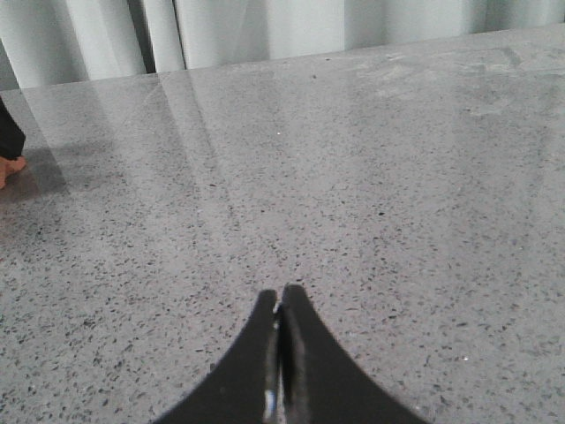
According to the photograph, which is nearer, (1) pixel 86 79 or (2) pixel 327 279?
(2) pixel 327 279

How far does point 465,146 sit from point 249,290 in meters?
0.204

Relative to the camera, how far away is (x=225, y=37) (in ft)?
2.008

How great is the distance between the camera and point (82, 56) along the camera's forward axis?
0.637 m

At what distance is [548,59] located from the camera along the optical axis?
0.470 metres

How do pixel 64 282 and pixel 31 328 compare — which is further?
pixel 64 282

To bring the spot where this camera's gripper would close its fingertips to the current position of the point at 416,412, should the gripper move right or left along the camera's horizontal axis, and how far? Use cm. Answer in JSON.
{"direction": "right", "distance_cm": 4.6}

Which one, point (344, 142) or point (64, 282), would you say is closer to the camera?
point (64, 282)

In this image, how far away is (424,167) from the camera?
30.5 centimetres

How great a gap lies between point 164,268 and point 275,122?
214 millimetres

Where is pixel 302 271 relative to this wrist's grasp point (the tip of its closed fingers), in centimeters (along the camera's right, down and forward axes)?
(0.9, 0.5, 11.1)

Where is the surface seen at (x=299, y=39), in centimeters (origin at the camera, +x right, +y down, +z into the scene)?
(2.8, -22.8, 61.4)

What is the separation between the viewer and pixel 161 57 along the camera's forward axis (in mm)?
621

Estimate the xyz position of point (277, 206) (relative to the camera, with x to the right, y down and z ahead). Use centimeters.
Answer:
(-0.1, 0.3, 28.5)

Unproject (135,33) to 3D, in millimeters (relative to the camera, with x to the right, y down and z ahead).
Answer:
(-204, -239, 622)

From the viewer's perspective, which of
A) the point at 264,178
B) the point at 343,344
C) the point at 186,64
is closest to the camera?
the point at 343,344

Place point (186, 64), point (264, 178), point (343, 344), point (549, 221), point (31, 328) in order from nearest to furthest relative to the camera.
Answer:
point (343, 344)
point (31, 328)
point (549, 221)
point (264, 178)
point (186, 64)

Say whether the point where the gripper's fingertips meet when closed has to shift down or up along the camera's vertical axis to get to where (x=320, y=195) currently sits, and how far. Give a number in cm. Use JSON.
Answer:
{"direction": "up", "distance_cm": 3.6}

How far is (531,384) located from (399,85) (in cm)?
35.7

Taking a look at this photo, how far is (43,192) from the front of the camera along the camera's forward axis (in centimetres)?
34.6

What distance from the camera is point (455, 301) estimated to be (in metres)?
0.197

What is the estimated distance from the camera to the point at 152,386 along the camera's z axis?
179mm

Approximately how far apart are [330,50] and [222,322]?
0.504 metres

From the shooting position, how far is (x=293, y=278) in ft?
0.733

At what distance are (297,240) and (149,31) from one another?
475 millimetres

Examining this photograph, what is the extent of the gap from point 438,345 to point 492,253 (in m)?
0.068

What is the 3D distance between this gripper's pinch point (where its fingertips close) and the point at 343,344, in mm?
78
